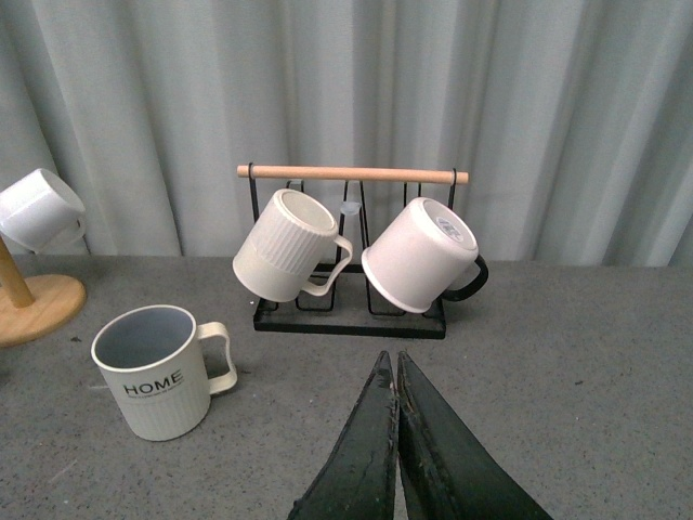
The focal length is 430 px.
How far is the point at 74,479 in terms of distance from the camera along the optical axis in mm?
353

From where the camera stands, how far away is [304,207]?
45.1 cm

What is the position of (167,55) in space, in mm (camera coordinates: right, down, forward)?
(-220, -256, 522)

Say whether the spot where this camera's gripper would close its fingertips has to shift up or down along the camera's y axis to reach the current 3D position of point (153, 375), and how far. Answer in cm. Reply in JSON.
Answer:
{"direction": "down", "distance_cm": 6.3}

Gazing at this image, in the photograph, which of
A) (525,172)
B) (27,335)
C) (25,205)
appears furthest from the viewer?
(525,172)

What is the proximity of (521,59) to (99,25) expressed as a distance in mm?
494

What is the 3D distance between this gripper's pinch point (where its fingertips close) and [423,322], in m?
0.432

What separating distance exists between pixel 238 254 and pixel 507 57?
408 mm

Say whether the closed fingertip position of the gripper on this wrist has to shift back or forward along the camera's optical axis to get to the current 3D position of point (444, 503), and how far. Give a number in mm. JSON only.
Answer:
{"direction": "back", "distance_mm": 39}

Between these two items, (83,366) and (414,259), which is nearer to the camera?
(414,259)

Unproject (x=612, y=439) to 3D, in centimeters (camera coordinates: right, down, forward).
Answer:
(24.2, 15.9, 38.9)

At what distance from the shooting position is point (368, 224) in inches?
20.92

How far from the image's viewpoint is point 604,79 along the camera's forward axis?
0.543 metres

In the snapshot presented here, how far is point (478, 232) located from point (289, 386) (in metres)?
0.384

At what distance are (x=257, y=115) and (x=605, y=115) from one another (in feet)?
1.486

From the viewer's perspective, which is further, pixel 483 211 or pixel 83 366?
pixel 483 211

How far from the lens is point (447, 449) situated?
0.224 feet

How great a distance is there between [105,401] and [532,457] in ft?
1.326

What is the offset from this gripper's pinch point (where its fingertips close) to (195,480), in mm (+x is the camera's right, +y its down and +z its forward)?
(-133, 155, 253)

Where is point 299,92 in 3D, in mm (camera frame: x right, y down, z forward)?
(-61, -222, 552)

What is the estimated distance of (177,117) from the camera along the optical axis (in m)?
0.564

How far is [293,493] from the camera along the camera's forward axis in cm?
34.6

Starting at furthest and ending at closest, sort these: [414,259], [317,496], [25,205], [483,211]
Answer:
[483,211] > [25,205] > [414,259] > [317,496]

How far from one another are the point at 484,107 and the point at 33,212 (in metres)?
0.558

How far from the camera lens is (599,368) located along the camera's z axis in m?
0.463

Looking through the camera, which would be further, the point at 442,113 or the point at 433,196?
the point at 442,113

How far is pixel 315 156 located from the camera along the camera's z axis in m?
0.589
